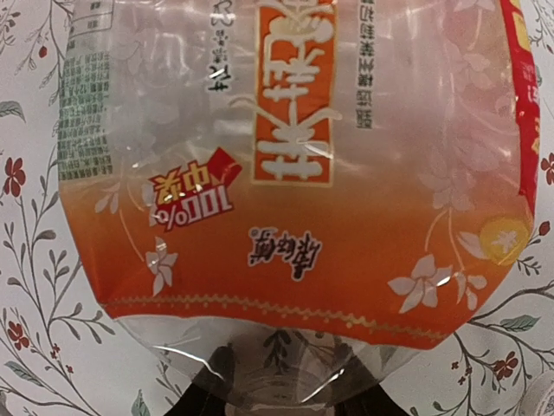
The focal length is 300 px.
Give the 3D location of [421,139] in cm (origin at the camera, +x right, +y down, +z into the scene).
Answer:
(5.2, -2.4, 9.7)

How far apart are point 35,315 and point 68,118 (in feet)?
0.29

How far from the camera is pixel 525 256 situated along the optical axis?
3.83 inches

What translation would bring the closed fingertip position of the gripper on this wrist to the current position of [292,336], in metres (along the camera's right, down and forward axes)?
(0.003, -0.007, 0.002)

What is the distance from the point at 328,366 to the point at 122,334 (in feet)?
0.26

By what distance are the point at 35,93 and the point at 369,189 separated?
0.15m

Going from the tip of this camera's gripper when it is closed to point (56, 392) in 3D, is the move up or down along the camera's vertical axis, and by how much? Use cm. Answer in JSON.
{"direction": "down", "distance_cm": 3.7}

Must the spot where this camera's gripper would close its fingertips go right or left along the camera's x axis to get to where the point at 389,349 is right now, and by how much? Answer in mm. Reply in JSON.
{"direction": "right", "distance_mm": 39}

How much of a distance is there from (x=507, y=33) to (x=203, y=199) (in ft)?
0.55

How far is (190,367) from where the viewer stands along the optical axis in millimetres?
95

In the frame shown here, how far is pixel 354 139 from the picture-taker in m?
0.10

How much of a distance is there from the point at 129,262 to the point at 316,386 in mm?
80

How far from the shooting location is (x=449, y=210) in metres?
0.10

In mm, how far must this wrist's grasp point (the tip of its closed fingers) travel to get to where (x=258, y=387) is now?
16

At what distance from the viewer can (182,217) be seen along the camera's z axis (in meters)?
0.09

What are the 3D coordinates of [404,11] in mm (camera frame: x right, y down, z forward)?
(54, -83, 100)

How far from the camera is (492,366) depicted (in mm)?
95

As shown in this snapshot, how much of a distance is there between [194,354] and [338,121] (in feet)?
0.32

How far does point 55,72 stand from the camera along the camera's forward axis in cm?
10.1

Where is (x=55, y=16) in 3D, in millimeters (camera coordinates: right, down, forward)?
(-118, -101, 103)

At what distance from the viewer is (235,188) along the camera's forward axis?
0.09 m

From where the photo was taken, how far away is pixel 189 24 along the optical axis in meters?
0.10
